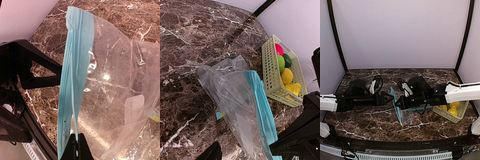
The gripper's remaining advance to be level with the pale green slatted basket at (271, 74) is 0.33 metres.
From the hand's current position, the pale green slatted basket at (271, 74) is to the right.
